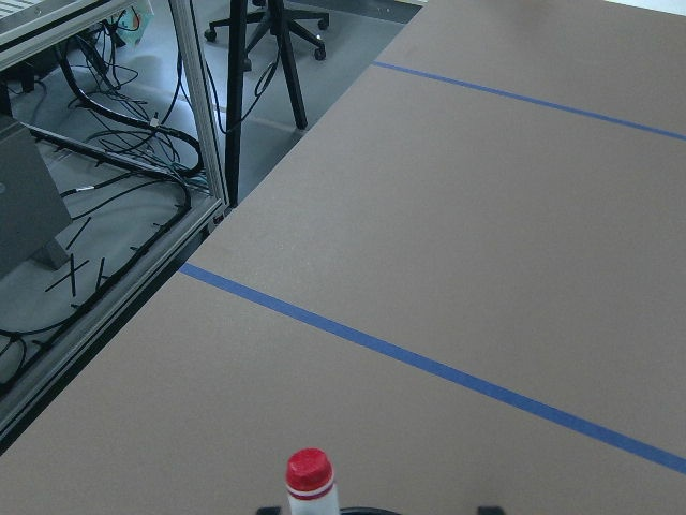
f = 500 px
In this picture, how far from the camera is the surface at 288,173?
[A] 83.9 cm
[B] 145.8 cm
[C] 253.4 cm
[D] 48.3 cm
D
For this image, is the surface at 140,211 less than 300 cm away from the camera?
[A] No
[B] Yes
B
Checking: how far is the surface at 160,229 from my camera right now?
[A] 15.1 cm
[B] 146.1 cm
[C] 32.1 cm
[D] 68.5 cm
B
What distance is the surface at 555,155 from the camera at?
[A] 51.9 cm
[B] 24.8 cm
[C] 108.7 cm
A
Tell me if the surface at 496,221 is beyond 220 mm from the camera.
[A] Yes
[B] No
A
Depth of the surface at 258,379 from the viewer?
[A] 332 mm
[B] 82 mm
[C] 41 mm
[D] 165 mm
A
